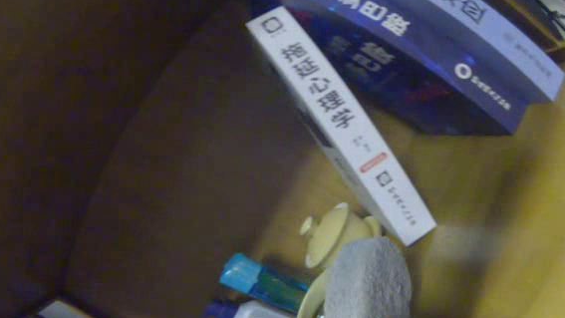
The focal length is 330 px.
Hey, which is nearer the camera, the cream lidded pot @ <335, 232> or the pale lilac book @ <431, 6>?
the pale lilac book

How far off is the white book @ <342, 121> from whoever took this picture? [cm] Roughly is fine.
24cm

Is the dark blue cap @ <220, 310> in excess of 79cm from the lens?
no

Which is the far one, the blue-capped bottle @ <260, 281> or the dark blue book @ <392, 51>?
the blue-capped bottle

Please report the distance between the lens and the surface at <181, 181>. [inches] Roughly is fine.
16in

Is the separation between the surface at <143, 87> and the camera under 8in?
no

